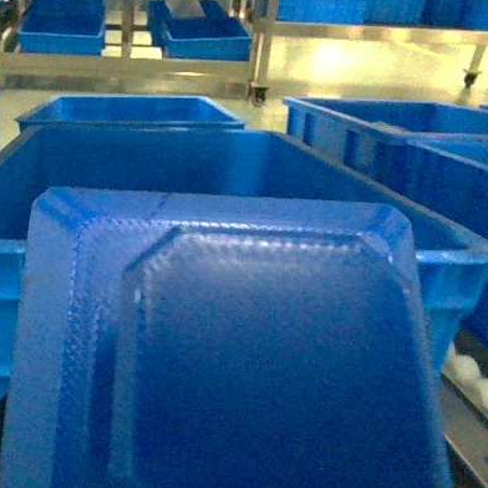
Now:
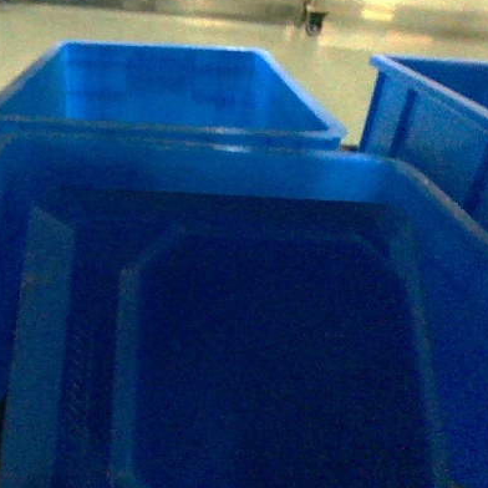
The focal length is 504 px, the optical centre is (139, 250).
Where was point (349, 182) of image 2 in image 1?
[251, 147]
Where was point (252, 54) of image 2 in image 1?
[197, 99]
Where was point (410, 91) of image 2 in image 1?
[307, 114]
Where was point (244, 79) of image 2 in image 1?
[192, 115]
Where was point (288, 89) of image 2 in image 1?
[218, 111]
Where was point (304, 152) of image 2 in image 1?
[221, 129]
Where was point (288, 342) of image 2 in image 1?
moved
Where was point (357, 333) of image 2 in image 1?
moved
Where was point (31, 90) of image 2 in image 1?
[42, 118]
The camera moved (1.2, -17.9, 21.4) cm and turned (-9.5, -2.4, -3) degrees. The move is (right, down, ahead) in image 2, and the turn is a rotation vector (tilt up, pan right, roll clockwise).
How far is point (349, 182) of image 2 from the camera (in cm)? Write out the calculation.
In image 1: (251, 147)
Lens distortion: small
Corrected for the turn = (251, 147) rotated by (9.5, 2.4, 3) degrees = (287, 61)
Disparity in y = 61 - 182 = -121 px
Pixels from centre = 61 - 250 = -189 px
Depth = (focal length * move down - pixels from centre * move ahead) / disparity = (504 * (-17.9) - (-189) * 21.4) / (-121) = (-9021.6 - (-4044.6)) / (-121) = -4977 / (-121) = 41.1 cm
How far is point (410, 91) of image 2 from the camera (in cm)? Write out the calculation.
In image 1: (307, 114)
Lens distortion: small
Corrected for the turn = (307, 114) rotated by (9.5, 2.4, 3) degrees = (352, 27)
Disparity in y = 27 - 91 = -64 px
Pixels from centre = 27 - 250 = -223 px
Depth = (focal length * move down - pixels from centre * move ahead) / disparity = (504 * (-17.9) - (-223) * 21.4) / (-64) = (-9021.6 - (-4772.2)) / (-64) = -4249.4 / (-64) = 66.4 cm
